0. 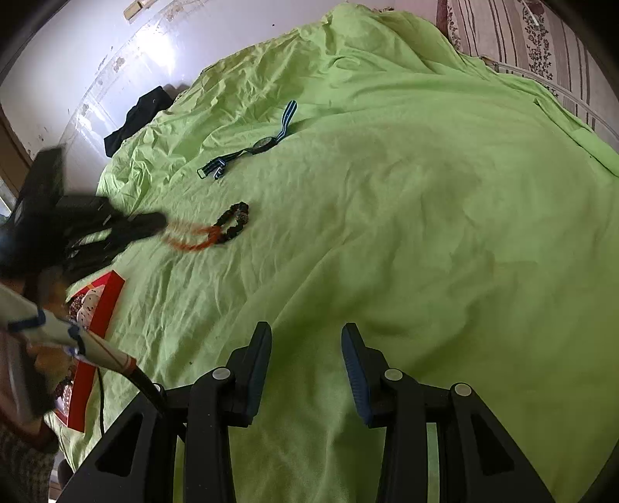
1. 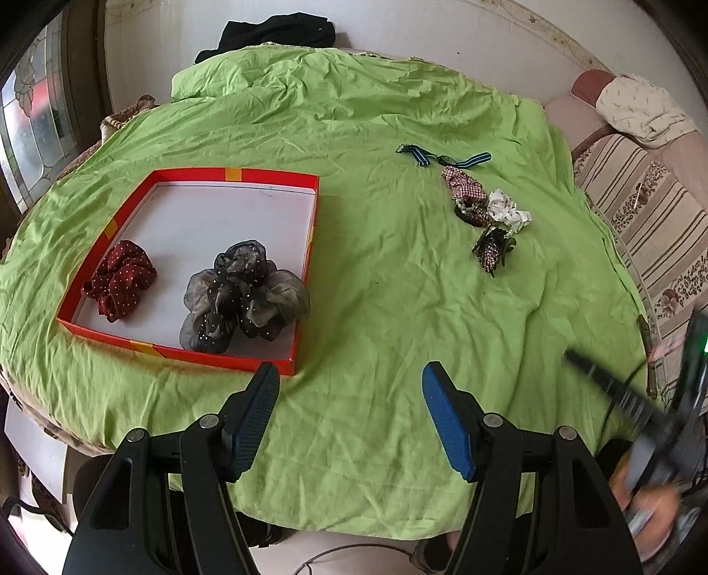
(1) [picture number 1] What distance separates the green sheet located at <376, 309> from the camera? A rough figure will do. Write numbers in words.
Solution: Two hundred fifty-eight millimetres.
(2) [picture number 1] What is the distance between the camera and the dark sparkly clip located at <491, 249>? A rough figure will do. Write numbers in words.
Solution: Three hundred twenty millimetres.
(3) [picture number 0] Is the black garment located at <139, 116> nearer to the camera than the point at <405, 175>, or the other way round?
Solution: The point at <405, 175>.
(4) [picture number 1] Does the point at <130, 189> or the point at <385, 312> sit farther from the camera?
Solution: The point at <130, 189>.
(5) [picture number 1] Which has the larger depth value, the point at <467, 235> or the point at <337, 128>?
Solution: The point at <337, 128>.
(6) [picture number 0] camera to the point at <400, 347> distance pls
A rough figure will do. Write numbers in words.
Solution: One hundred six millimetres.
